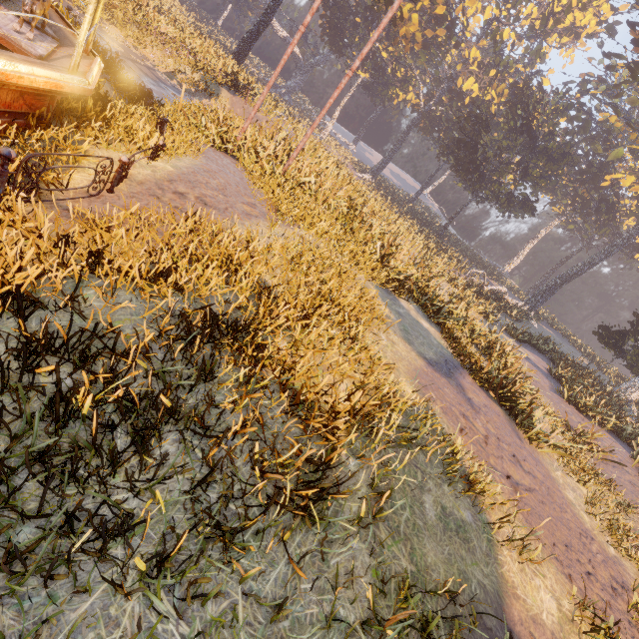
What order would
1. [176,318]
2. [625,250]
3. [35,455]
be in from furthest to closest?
1. [625,250]
2. [176,318]
3. [35,455]

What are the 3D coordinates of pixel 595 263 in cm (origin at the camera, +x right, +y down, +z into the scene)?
(2654, -542, 3072)

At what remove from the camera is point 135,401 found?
2723 millimetres

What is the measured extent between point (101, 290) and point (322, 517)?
3720 mm

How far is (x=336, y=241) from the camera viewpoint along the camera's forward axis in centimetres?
977

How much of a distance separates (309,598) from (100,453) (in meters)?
1.94

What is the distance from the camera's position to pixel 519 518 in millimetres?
5262

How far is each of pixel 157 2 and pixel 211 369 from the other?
47441 millimetres

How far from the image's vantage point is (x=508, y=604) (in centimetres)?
362

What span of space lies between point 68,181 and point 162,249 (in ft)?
7.04

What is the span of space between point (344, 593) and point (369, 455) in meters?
1.47

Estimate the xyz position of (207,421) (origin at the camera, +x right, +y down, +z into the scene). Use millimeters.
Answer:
(-1146, 1044, 3260)

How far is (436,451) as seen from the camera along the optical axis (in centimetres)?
498

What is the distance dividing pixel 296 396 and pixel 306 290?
8.36 feet

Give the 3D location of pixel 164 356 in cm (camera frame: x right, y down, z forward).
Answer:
(-166, 40, 341)

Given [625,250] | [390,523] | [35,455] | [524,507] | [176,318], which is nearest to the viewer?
[35,455]

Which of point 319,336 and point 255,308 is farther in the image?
point 319,336

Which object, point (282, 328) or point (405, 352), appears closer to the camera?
point (282, 328)

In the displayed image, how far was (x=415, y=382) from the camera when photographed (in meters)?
5.78

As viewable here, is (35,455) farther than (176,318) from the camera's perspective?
No

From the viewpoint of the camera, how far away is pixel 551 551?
5191 mm

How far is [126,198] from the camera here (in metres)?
6.02

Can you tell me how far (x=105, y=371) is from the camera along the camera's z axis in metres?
3.00
